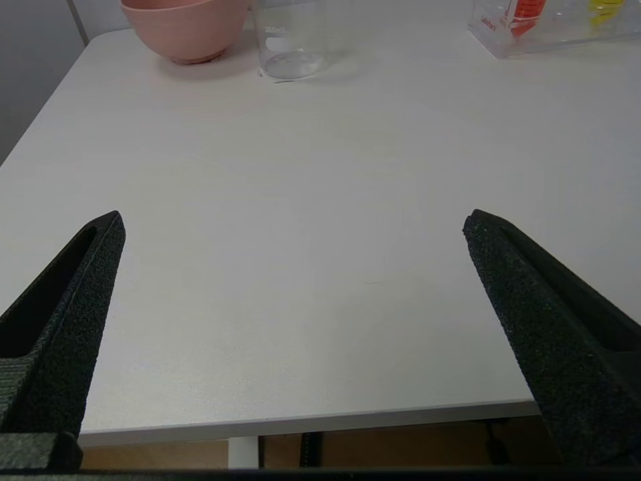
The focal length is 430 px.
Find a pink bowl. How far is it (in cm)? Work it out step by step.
Position in the image: (189, 29)
Opposite edges: (136, 32), (240, 32)
Size in pixels = 240 − 136 = 104 px
True size ≈ 11.4 cm
Depth = focal length × true size / size in pixels = 430 × 11.4 / 104 = 47.1 cm
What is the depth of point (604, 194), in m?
0.28
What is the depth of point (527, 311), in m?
0.09
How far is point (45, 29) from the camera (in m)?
0.66
